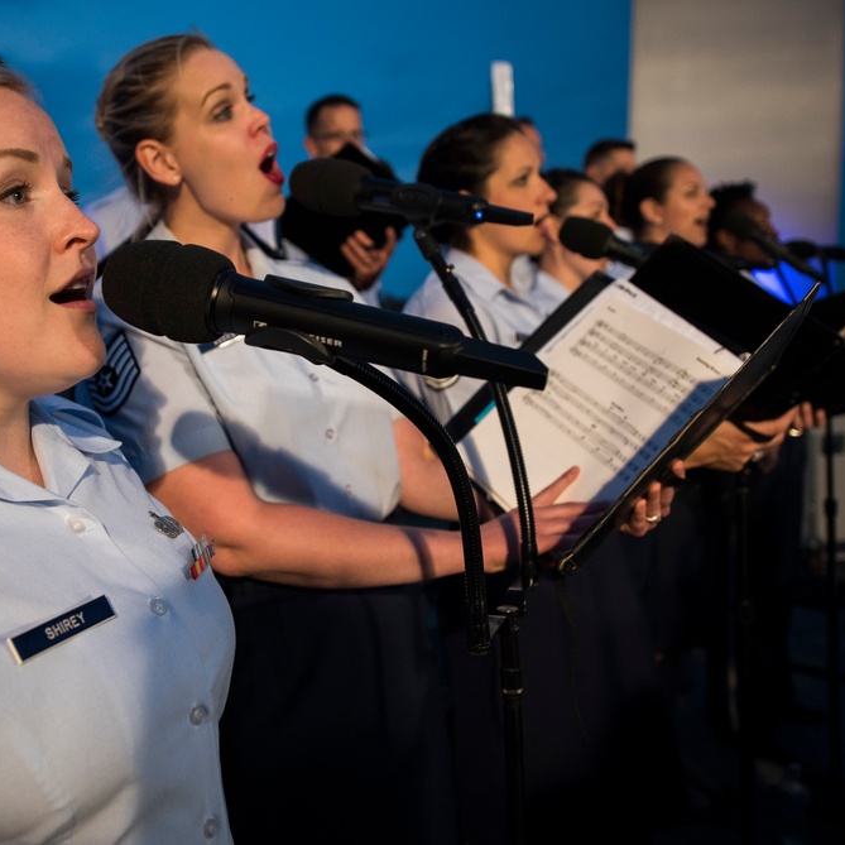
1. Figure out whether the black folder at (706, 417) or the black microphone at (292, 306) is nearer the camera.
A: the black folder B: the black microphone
B
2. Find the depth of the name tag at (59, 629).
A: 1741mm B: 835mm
B
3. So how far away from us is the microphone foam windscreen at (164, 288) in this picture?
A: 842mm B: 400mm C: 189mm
A
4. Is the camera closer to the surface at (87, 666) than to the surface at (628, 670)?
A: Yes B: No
A
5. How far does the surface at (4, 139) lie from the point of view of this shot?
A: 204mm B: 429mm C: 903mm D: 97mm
C
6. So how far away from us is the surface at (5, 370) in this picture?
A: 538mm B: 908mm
B
